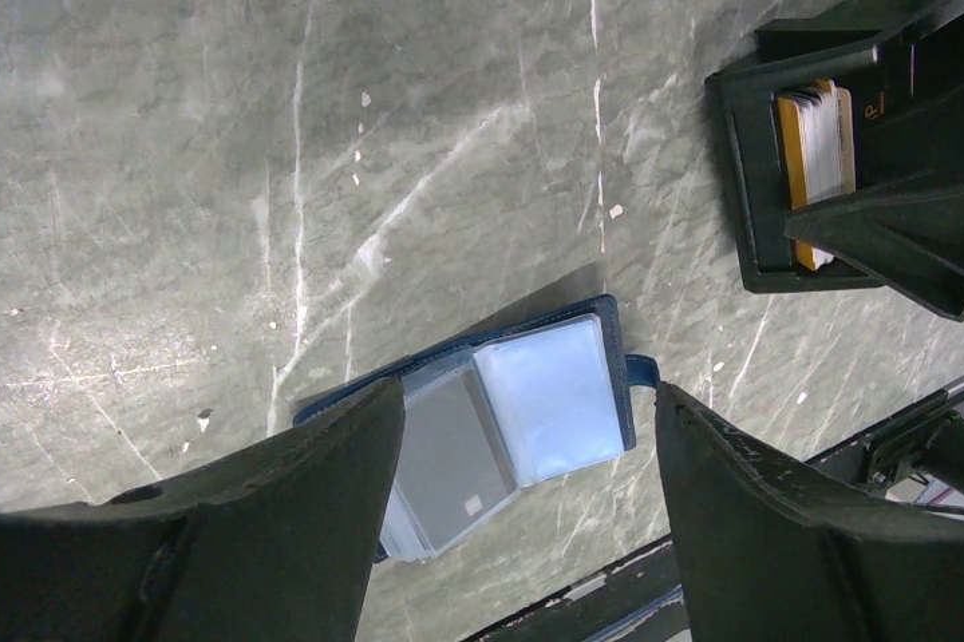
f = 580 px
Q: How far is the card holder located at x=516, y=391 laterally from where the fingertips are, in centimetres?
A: 1.2 centimetres left
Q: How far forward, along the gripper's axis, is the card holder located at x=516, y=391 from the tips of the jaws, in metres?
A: 0.073 metres
